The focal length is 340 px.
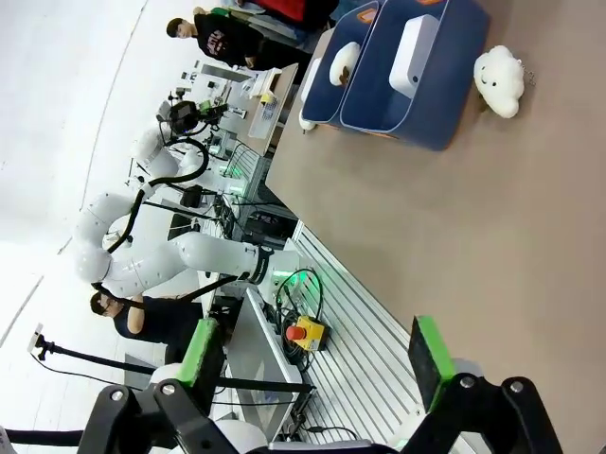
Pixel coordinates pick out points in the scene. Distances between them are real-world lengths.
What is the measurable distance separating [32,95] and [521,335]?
4828 millimetres

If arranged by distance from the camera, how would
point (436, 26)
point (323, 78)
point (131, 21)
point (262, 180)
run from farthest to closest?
point (131, 21) → point (262, 180) → point (323, 78) → point (436, 26)

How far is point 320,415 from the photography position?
786 mm

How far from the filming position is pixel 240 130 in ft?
8.200

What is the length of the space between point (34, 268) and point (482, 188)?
4286 millimetres

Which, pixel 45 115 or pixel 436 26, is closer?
pixel 436 26

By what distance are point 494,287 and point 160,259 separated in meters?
0.796

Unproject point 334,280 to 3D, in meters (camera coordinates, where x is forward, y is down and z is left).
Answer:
(0.909, 0.126, -0.083)

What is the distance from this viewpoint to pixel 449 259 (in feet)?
1.347

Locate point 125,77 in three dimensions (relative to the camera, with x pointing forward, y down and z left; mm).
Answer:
(3370, -1844, 2102)

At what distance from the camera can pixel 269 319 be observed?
3.707 feet

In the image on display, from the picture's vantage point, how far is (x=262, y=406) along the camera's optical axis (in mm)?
965

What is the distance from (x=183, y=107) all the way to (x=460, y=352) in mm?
956

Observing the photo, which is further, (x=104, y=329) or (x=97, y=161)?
(x=97, y=161)

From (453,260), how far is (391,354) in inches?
12.51

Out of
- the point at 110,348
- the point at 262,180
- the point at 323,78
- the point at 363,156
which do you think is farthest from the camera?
the point at 110,348

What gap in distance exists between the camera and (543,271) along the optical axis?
28.7cm

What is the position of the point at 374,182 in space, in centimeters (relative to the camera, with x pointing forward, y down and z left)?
(60.5, -9.2, -12.8)

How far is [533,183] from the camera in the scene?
31.8cm

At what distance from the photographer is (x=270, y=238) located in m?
2.632

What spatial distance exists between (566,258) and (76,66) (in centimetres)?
459.3

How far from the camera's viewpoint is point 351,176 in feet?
2.234

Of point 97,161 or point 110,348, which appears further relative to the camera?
point 97,161
